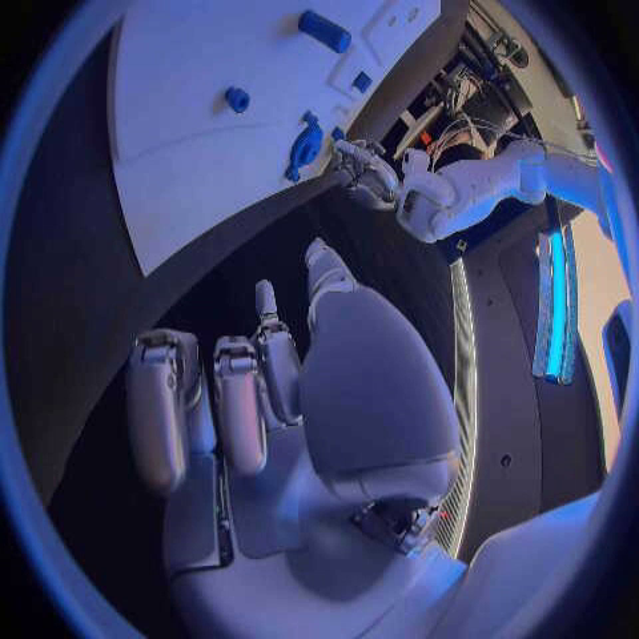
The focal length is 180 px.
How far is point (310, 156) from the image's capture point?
0.758 feet

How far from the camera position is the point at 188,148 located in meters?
0.09

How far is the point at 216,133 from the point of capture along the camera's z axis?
10.4 cm

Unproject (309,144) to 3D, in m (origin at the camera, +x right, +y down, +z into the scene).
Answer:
(-0.009, -0.203, 0.216)

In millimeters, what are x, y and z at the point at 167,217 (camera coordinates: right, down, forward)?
(-135, -73, 120)

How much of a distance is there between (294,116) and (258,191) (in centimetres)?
9.8

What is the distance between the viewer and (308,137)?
203mm

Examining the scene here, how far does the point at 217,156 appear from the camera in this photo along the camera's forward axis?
0.407 ft

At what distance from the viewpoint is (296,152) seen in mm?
214

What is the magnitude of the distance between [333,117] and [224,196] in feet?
0.66

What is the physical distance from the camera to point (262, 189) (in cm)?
23.3

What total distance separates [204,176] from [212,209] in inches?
1.85

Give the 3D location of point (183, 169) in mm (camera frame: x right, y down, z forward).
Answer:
(-107, -96, 103)

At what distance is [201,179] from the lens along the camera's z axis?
0.13m

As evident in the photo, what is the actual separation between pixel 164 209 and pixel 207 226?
73 millimetres

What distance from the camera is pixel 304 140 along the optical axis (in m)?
0.20

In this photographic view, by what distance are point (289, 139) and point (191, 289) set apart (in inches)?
9.19
